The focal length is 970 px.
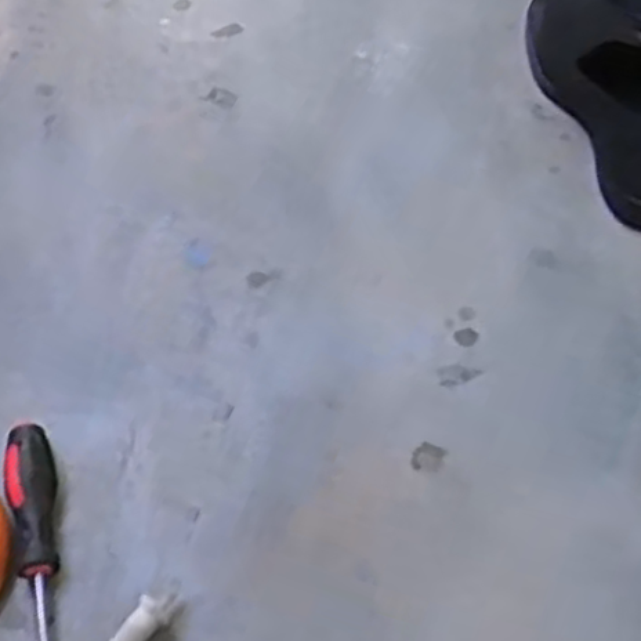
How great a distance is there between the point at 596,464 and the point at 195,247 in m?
0.330

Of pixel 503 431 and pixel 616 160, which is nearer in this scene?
pixel 503 431

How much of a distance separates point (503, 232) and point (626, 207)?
93mm

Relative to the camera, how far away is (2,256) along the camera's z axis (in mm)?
733

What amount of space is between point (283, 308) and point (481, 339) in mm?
141

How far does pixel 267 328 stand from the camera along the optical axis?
680 millimetres

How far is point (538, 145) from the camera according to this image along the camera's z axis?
0.770 meters

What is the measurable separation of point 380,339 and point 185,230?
182 mm

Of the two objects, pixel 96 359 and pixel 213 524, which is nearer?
pixel 213 524

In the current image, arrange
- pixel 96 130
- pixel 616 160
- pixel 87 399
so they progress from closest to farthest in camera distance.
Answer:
pixel 87 399 < pixel 616 160 < pixel 96 130

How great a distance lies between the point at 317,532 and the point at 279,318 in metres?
0.164

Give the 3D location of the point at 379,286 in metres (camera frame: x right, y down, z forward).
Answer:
(0.042, -0.025, 0.698)

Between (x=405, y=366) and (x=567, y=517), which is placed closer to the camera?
(x=567, y=517)

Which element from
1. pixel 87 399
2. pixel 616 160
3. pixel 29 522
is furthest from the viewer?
pixel 616 160

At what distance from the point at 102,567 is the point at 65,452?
0.266ft

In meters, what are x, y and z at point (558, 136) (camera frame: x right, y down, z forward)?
(0.194, -0.150, 0.777)

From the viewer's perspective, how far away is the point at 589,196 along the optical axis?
2.397ft

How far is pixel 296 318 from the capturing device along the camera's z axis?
0.681m

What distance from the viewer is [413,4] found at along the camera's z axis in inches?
35.19

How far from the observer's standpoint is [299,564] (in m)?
0.574

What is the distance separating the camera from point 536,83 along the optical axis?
801 mm

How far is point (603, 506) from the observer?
0.584m

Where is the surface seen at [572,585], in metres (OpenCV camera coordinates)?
(0.145, 0.152, 0.556)
